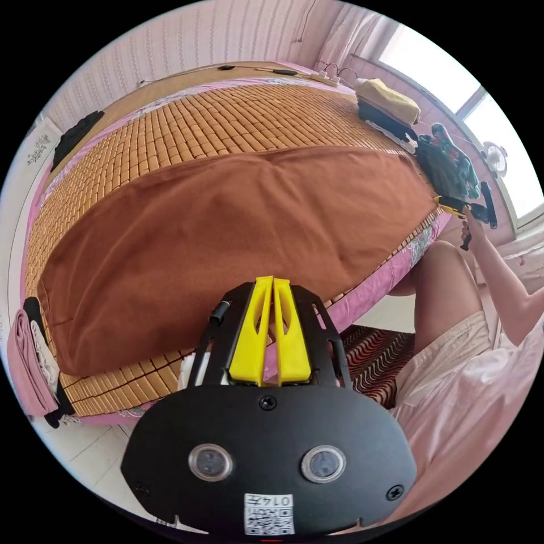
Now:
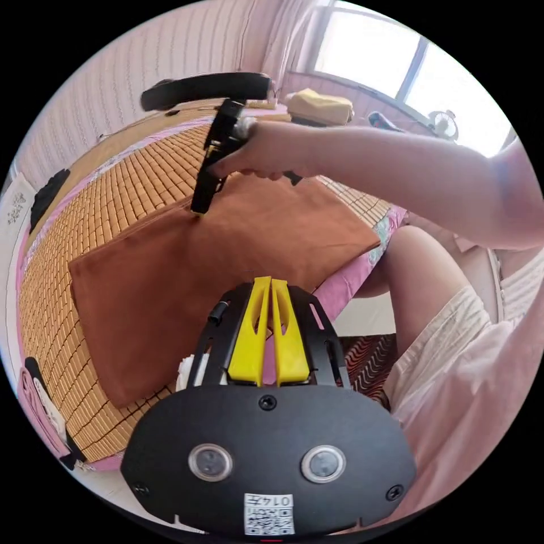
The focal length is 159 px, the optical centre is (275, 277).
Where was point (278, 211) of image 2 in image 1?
[348, 190]
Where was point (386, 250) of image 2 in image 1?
[422, 256]
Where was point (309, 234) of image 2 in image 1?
[372, 221]
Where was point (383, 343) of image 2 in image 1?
[399, 339]
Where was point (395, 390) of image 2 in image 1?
[407, 381]
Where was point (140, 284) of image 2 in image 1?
[199, 225]
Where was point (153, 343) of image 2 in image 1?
[206, 292]
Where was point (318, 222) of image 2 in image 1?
[379, 213]
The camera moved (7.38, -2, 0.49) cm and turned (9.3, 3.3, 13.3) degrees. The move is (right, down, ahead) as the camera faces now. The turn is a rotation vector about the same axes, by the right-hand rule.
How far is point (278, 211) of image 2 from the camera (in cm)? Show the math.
In image 1: (348, 190)
Lens distortion: too large to triangulate
Estimated depth ≈ 26.0 cm
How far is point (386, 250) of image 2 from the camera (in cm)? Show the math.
In image 1: (422, 256)
Lens distortion: too large to triangulate
Estimated depth ≈ 32.7 cm
